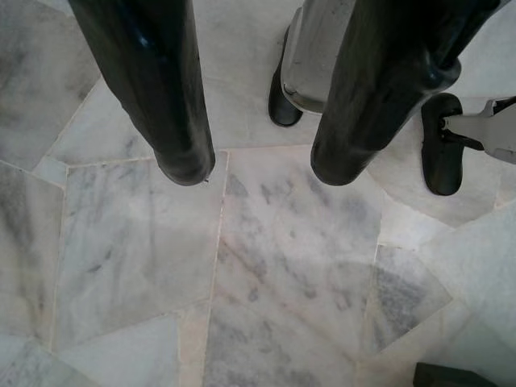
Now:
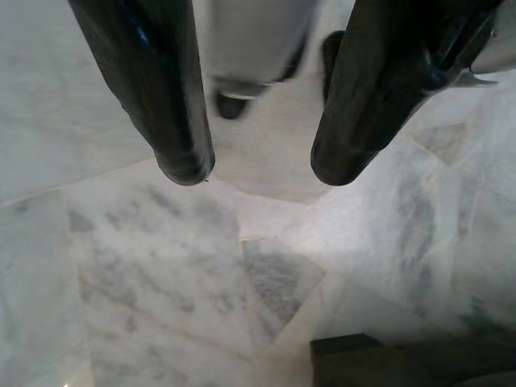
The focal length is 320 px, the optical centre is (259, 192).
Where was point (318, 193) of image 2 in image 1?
[466, 217]
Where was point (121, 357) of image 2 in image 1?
[236, 321]
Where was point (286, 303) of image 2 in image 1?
[404, 317]
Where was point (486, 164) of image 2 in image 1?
out of view
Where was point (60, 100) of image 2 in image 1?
[251, 71]
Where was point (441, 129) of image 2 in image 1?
out of view
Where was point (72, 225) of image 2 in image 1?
[228, 187]
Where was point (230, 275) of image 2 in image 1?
[358, 274]
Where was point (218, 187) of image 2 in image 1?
[370, 187]
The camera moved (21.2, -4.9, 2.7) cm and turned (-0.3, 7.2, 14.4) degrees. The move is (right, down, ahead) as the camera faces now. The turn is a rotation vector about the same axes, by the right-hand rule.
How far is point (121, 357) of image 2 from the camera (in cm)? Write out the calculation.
In image 1: (236, 321)
Lens distortion: small
With the camera's turn undone = (236, 321) rotated by (0.3, -7.2, -14.4) degrees = (229, 327)
Parallax in x = 229 - 121 = 108 px
Pixels from centre = 229 - 259 = -30 px
Depth = (focal length * move right - pixels from centre * move ahead) / parallax = (320 * 21.2 - (-30) * 2.7) / 108 = (6784 - (-81)) / 108 = 6865 / 108 = 63.6 cm
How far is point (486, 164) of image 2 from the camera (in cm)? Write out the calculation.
In image 1: out of view, so can't triangulate
Depth: about 69.7 cm
